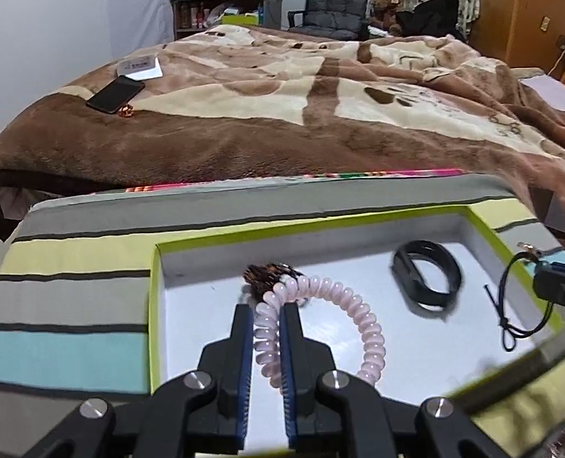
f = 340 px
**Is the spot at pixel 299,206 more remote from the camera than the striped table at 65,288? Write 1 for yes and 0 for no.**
1

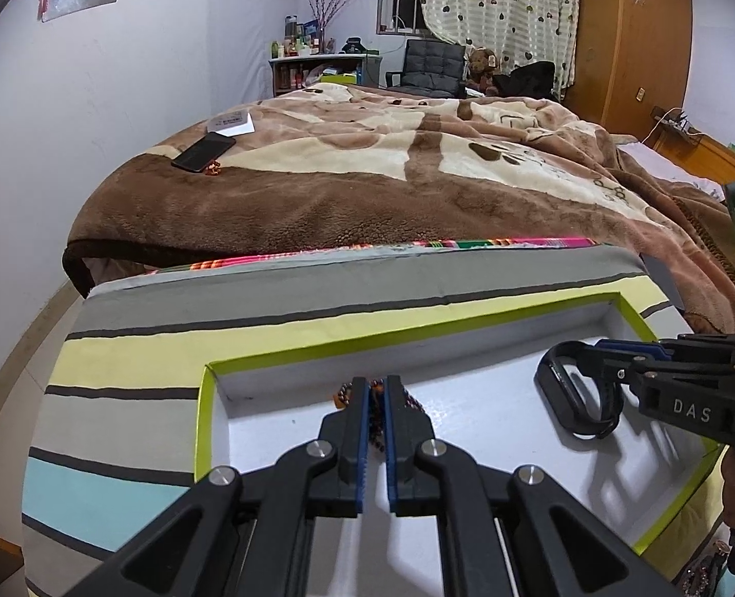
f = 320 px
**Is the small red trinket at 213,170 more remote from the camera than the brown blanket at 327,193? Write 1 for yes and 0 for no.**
1

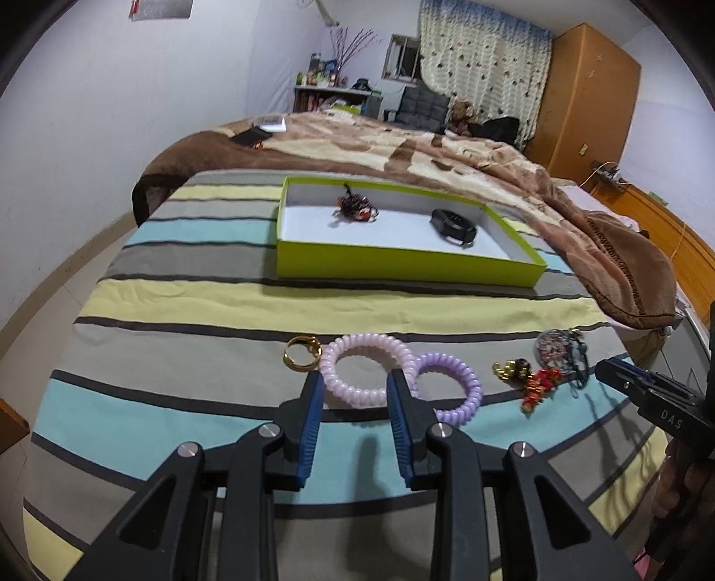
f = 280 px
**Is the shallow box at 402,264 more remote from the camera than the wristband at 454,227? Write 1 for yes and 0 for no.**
0

